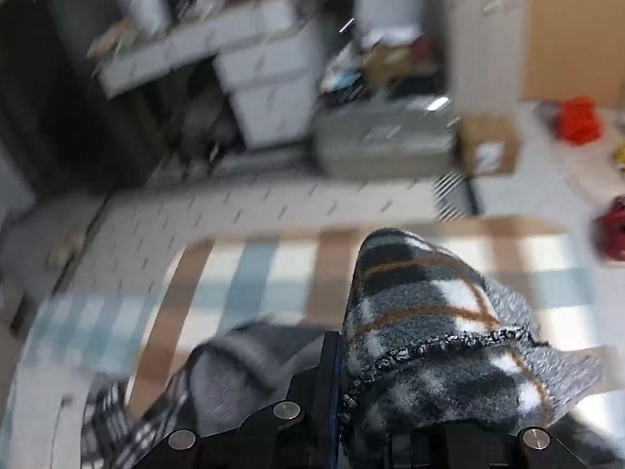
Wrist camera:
- closest to lens, the thick grey plaid fleece garment at 442,343 or the silver suitcase at 408,136: thick grey plaid fleece garment
- max dimension of the silver suitcase at 408,136 (mm): 467
